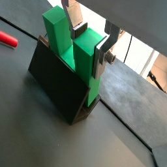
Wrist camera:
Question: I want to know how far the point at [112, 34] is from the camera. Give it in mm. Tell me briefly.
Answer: 101 millimeters or so.

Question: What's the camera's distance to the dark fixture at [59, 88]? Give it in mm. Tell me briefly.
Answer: Depth: 158 millimeters.

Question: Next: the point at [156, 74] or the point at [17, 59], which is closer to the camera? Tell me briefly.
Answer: The point at [17, 59] is nearer the lens.

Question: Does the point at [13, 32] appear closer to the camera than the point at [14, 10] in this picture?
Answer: yes

